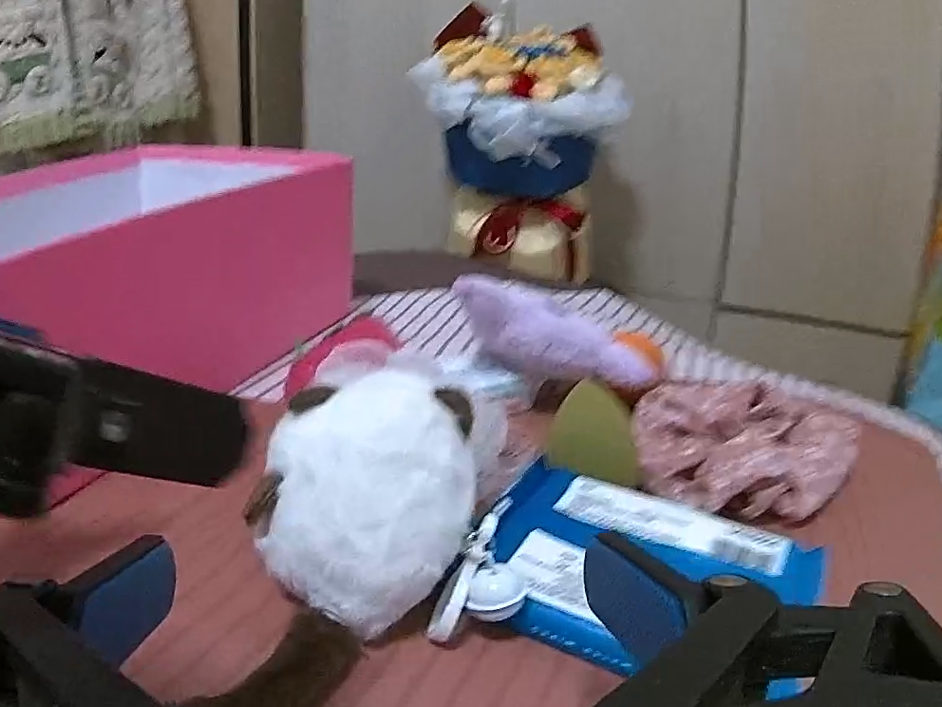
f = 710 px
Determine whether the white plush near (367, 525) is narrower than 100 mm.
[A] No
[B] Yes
B
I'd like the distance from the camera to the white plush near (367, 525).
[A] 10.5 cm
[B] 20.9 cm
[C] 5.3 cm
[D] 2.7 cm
B
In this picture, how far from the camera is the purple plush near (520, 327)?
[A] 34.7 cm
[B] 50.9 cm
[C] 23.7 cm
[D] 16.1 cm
A
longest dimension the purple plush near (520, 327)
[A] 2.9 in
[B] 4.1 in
B
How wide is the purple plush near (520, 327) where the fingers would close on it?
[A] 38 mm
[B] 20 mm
A
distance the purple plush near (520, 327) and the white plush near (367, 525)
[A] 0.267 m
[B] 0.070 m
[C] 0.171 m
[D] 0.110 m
C
